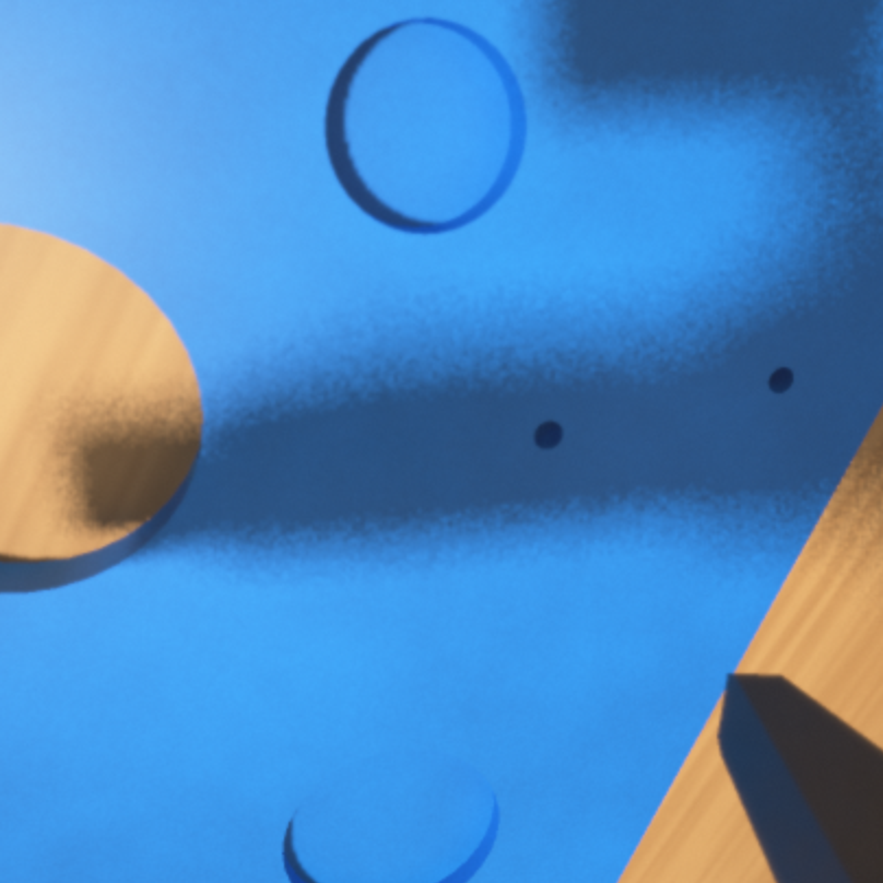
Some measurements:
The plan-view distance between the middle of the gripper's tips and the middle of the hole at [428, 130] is 5.8 centimetres.
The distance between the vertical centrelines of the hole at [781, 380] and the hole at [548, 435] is 3.9 centimetres.
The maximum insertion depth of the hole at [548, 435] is 0.5 centimetres.
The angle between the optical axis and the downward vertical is 26°.
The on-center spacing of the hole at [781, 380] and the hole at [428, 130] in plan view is 6.8 centimetres.
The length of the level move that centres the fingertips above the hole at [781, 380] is 7.7 centimetres.
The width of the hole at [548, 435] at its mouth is 0.5 centimetres.
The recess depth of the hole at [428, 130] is 0.7 centimetres.
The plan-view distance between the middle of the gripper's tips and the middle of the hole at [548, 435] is 3.9 centimetres.
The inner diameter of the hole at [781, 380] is 0.4 centimetres.
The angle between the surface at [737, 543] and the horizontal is 0°.
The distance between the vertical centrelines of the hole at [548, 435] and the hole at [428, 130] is 4.8 centimetres.
